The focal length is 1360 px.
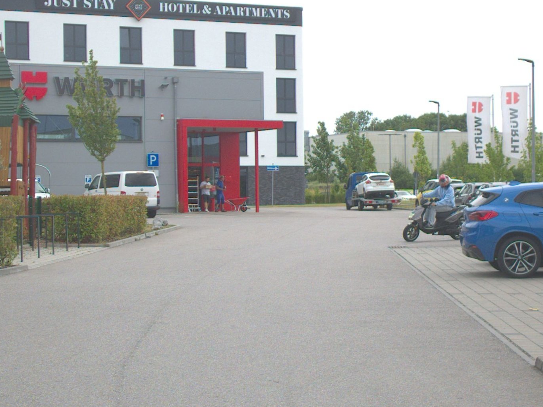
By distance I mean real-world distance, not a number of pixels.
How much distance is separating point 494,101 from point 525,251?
59.0 meters

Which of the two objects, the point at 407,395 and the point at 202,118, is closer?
the point at 407,395

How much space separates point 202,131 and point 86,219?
37031 mm

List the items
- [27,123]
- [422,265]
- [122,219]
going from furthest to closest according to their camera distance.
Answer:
1. [27,123]
2. [122,219]
3. [422,265]

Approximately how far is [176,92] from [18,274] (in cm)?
4222

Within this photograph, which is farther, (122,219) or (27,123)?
(27,123)

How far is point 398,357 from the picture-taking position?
12397mm

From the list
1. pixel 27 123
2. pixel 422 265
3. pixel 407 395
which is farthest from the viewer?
pixel 27 123

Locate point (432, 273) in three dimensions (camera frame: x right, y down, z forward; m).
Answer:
(2.73, 1.19, 23.19)

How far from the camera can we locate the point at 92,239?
103 ft

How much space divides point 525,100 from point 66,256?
50.6m

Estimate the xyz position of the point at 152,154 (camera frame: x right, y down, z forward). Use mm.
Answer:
(-5506, -2263, 62887)

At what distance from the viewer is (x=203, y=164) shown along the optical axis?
225 ft

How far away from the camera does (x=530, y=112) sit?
73196mm

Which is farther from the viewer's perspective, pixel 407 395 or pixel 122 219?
pixel 122 219

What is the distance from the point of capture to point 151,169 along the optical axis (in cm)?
5706

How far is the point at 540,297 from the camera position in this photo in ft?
61.4

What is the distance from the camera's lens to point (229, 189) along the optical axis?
6623 cm

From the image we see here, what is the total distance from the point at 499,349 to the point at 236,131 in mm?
56661

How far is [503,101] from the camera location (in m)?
80.0

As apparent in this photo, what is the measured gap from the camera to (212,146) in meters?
68.8

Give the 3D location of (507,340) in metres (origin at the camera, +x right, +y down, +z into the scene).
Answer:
(2.37, 1.38, 13.80)

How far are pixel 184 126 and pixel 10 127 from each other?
28.0 meters
